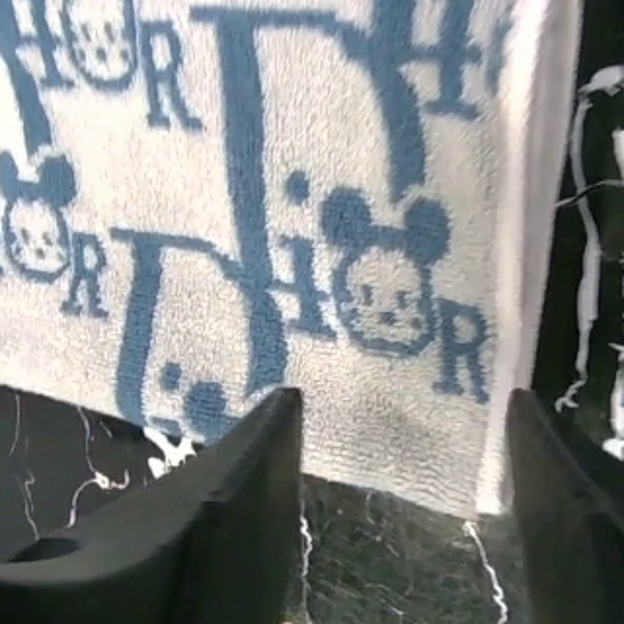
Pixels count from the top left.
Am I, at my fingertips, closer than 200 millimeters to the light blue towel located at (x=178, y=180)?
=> Yes
